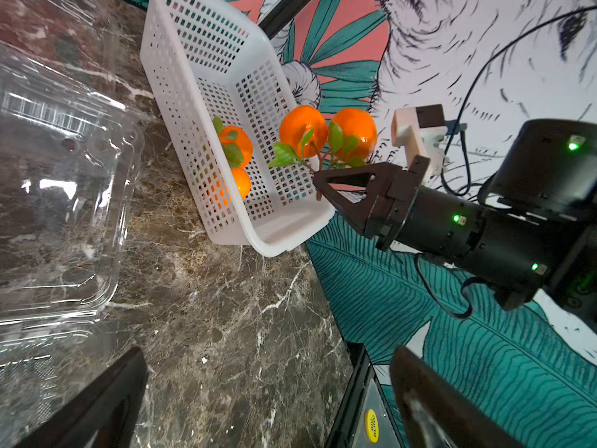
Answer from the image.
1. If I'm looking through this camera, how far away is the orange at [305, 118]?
~285 mm.
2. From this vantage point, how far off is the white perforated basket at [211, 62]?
~452 mm.
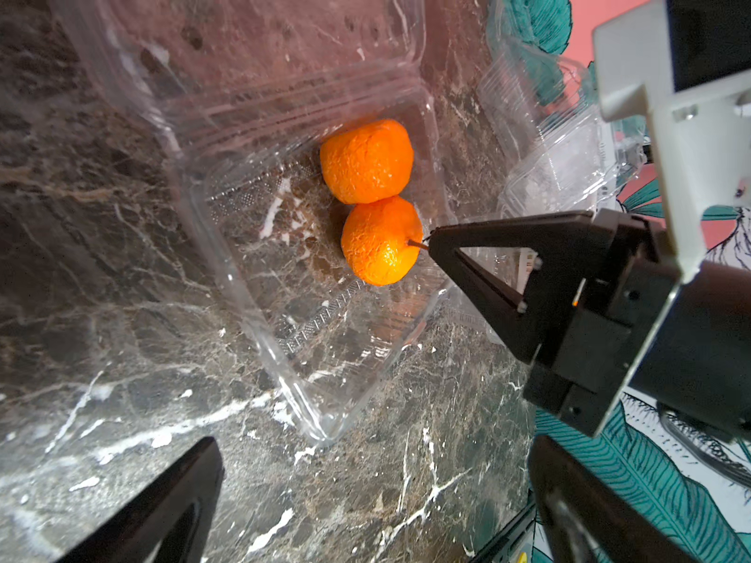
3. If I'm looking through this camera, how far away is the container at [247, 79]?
~172 mm.
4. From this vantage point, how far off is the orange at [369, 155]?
~178 mm.
